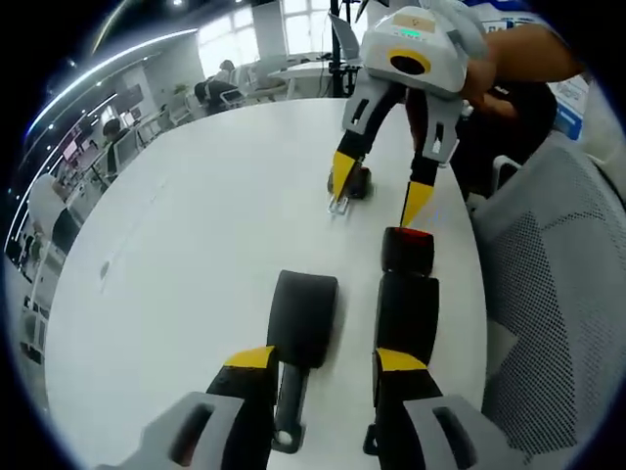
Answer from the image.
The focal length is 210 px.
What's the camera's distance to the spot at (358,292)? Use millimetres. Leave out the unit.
184

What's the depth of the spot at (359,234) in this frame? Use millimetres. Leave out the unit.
219

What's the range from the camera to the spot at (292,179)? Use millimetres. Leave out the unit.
277

